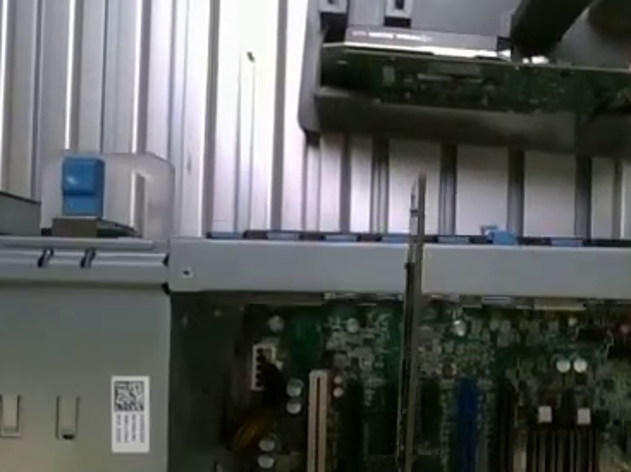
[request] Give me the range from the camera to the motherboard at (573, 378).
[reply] Depth: 35.9 cm.
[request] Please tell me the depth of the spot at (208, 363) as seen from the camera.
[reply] It's 28.7 cm away.
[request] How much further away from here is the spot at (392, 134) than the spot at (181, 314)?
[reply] Something like 15.4 cm.
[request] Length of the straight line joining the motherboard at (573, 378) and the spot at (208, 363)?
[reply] About 20.1 cm apart.
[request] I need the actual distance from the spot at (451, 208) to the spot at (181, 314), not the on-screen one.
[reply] That's roughly 20.1 cm.
